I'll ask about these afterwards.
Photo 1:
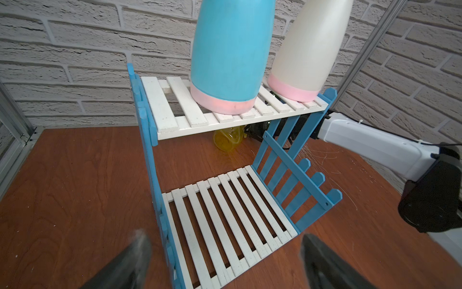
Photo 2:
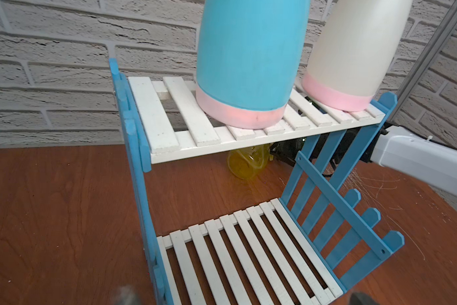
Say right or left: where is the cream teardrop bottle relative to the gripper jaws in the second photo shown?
Right.
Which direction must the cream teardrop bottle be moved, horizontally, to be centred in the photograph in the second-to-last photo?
Left.
